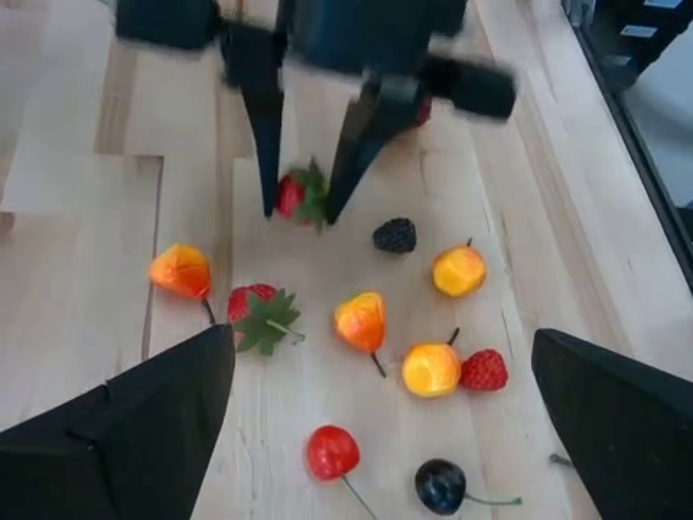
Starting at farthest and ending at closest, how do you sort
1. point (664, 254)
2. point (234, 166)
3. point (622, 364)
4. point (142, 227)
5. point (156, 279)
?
point (664, 254) > point (234, 166) > point (142, 227) > point (156, 279) > point (622, 364)

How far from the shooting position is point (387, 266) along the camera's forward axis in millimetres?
294

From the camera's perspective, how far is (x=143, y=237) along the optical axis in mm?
273

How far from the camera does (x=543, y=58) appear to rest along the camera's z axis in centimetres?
42.0

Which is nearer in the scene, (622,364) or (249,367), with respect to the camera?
(622,364)

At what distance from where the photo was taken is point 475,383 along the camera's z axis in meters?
0.257

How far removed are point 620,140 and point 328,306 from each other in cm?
29.4

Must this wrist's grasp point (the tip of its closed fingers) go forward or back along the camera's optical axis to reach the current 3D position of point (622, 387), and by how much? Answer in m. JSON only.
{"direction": "back", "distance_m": 0.032}

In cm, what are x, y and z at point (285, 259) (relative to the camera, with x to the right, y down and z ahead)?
(-3.7, 0.0, 28.4)

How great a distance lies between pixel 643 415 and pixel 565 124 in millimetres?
365

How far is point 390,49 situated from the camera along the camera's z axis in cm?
16.8

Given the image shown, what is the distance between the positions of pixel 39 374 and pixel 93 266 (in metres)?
0.062

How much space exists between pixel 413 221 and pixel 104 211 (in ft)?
0.631

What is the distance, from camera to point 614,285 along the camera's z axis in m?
0.321

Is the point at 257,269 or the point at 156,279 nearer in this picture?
the point at 156,279

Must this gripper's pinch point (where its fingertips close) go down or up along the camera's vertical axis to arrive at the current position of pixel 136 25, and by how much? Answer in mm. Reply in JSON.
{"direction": "up", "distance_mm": 116}

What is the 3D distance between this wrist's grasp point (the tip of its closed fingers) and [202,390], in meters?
0.043

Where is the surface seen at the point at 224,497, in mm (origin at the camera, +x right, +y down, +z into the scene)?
(-58, 114, 221)

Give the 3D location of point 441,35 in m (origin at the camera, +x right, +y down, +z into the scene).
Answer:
(0.034, -0.081, 0.168)

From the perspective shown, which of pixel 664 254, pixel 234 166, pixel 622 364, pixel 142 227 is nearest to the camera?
pixel 622 364

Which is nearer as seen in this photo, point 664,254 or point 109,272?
point 109,272

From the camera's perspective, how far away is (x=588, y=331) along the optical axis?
30.0cm

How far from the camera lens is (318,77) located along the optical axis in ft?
1.169

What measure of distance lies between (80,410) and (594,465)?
88mm

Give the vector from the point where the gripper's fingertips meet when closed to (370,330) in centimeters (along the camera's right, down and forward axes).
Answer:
(0.3, 1.7, 14.1)

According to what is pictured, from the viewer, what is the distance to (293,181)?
0.254 metres

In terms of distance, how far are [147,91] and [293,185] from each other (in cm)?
14.8
